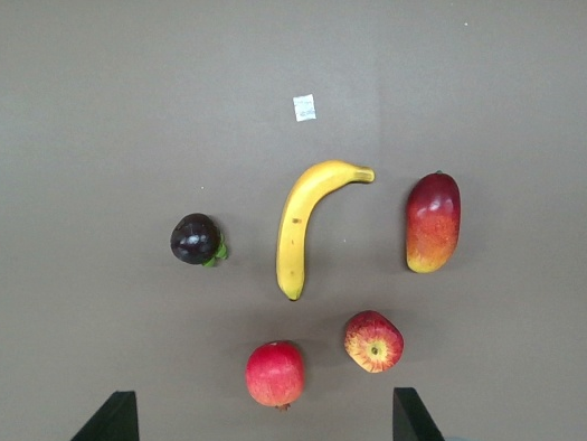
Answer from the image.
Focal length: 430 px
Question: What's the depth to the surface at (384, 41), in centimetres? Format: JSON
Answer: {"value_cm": 52.5}

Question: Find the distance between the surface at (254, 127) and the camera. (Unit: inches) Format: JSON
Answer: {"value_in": 21.4}

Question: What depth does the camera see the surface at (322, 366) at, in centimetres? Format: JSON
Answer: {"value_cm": 58.1}

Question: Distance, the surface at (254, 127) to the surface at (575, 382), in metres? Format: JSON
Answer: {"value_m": 0.543}

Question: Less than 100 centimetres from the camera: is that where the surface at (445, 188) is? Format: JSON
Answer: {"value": true}

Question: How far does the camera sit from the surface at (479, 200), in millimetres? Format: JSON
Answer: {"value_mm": 545}

